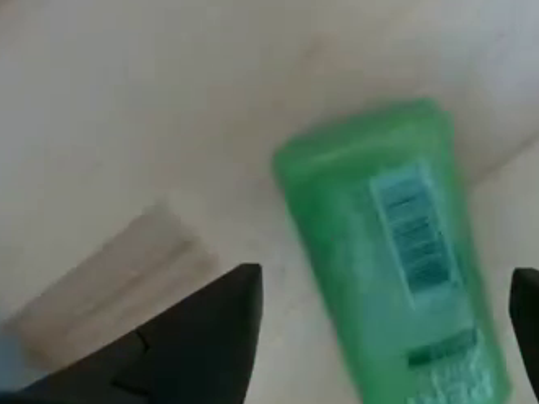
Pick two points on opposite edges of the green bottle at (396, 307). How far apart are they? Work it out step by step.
Real span ≈ 3.3 cm
Endpoints: (335, 328), (480, 280)
Span in the image = sqrt((480 - 335)^2 + (328 - 280)^2) = 153 px
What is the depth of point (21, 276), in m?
0.136
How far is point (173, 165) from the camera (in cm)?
12.8
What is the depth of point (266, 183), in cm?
13.0
